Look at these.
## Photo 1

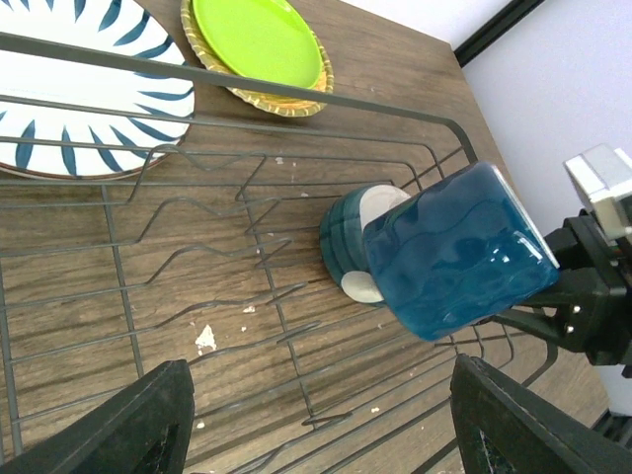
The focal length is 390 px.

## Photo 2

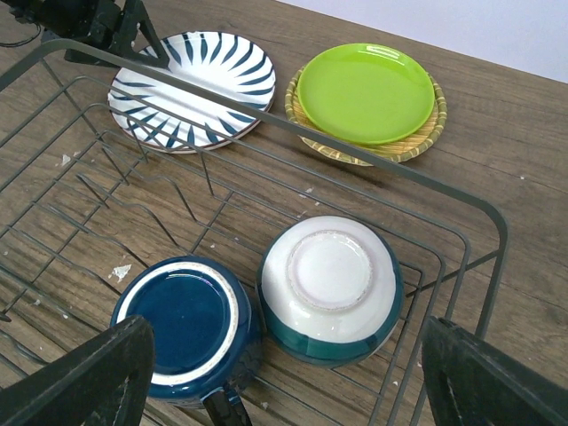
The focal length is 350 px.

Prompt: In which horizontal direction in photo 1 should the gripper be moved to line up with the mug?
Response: right

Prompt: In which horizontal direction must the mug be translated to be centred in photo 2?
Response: right

